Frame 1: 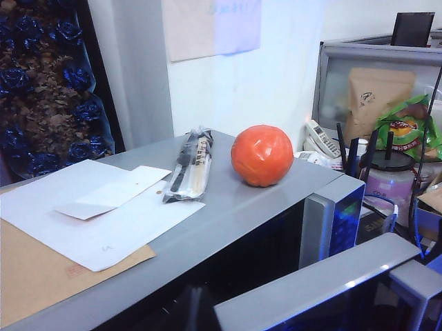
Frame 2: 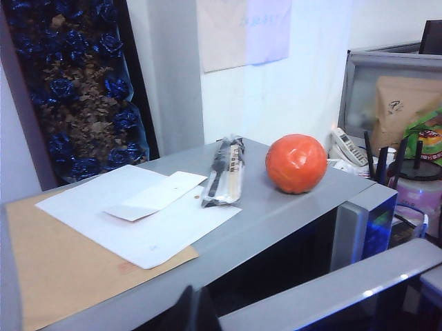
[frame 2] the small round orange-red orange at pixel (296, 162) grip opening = 75mm.
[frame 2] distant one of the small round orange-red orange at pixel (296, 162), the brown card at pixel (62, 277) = The small round orange-red orange.
